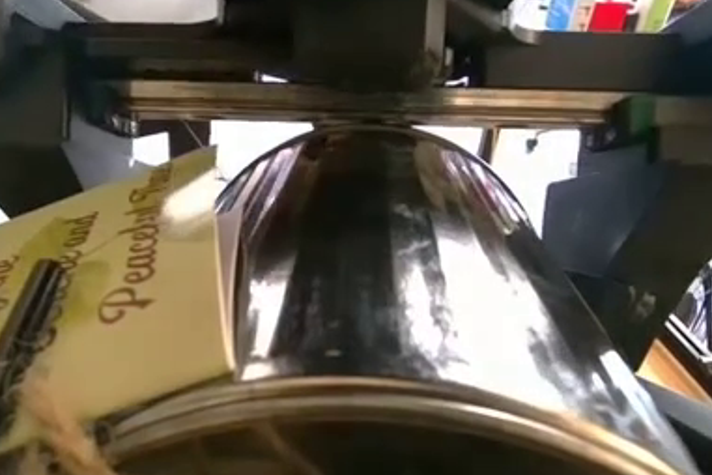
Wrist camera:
Question: left or right of the gripper, the yellow paper tag at (133, 337)?
Answer: Left.

Question: Estimate the distance from the camera to the yellow paper tag at (133, 337). [mm]
Answer: ~68 mm.

